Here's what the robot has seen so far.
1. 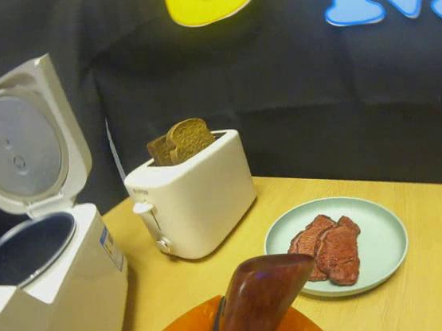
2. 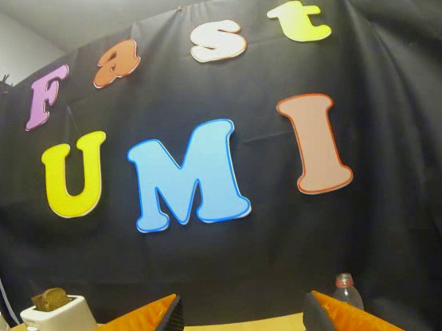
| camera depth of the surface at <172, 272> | 65.8cm |
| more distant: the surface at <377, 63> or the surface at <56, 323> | the surface at <377, 63> |
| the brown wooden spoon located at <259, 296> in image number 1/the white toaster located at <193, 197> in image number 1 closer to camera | the brown wooden spoon |
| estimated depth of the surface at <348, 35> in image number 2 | 68.3cm |
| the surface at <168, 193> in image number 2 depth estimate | 70.1cm |
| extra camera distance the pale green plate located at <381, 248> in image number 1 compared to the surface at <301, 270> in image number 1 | 21.4cm |
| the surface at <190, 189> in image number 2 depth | 68.5cm |
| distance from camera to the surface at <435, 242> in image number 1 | 26.6cm |
